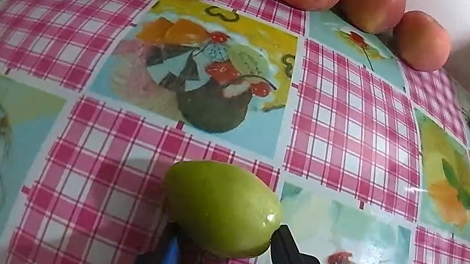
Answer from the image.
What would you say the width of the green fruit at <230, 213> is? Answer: Roughly 3.6 cm.
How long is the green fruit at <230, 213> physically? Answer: Looks like 5.0 cm.
